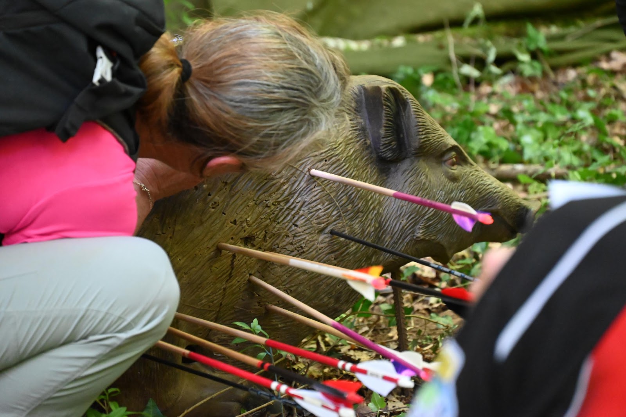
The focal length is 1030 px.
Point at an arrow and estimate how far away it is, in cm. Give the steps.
Pixel: (363, 371)
Edge pixels: (177, 313), (414, 384)
Apparent size = sqrt((414 - 177)^2 + (384 - 313)^2) = 247 px
Physical size: about 47.0 cm
Distance = focal length * physical size / apparent size = 1030 * 47.0 / 247 = 196.0 cm
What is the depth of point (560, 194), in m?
1.597
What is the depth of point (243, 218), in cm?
236.6
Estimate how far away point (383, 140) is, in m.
2.494
